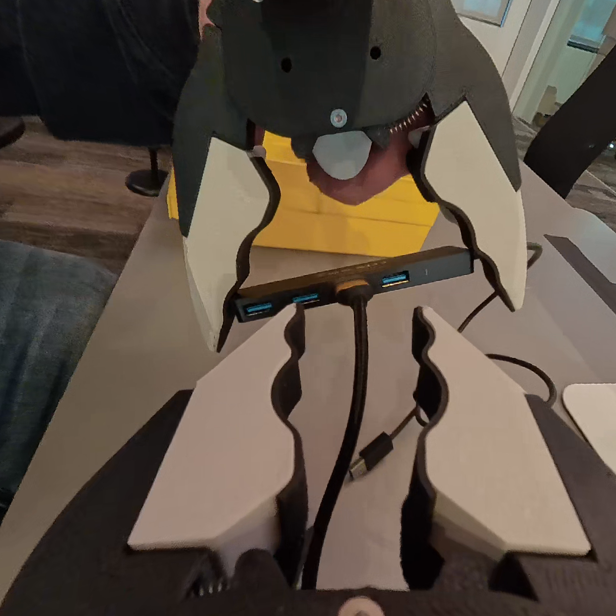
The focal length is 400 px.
The distance separating the loose connector located at x=370, y=455 and the yellow box located at x=346, y=224 is roughly 10.8 inches.
From the camera, point x=560, y=59 is more distant than the yellow box located at x=346, y=224 by 156.8 inches.
Checking the loose connector located at x=370, y=455 against point x=551, y=212, the one with less depth is the loose connector located at x=370, y=455.
Measured from the camera, point x=22, y=226 is 66.0 inches away.
From the camera's viewpoint, the farther of point x=9, y=77 and point x=400, y=537 is point x=9, y=77.
By my estimate, point x=564, y=491 is 2.4 inches from the camera.
The distance from the camera to point x=152, y=466 is 3.0 inches.
The distance separating point x=564, y=491 and point x=400, y=537 is roughly 8.1 inches.
